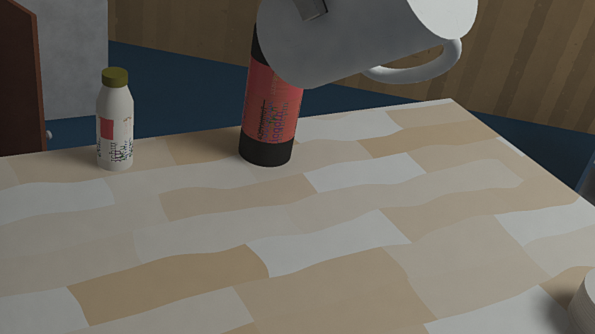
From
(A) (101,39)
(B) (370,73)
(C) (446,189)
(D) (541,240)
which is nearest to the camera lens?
(B) (370,73)

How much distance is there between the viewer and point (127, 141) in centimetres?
77.3

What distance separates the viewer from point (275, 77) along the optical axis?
30.49 inches

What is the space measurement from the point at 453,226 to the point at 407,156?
0.16m

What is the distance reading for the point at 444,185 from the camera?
34.88 inches

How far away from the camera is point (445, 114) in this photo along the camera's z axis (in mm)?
1073

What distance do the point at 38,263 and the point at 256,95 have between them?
0.33 m

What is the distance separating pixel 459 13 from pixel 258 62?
0.48m

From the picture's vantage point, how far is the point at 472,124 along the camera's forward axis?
1.06 m

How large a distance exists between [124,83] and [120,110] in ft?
0.10

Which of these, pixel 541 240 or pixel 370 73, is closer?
pixel 370 73

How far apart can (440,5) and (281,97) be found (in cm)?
49.6

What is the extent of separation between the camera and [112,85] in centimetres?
72.7

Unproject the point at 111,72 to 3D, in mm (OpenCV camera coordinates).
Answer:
(-221, -113, 733)

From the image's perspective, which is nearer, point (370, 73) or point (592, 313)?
point (370, 73)

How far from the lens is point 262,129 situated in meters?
0.82

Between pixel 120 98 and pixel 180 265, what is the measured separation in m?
0.22

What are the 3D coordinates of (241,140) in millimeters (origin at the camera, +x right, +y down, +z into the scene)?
(-77, -37, 853)

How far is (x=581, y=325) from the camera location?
0.68 metres

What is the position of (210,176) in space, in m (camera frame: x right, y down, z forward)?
(-0.115, 0.013, 0.813)

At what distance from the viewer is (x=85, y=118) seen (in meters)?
2.55

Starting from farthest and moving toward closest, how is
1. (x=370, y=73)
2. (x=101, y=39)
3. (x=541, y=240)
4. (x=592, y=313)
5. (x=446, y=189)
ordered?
(x=101, y=39), (x=446, y=189), (x=541, y=240), (x=592, y=313), (x=370, y=73)
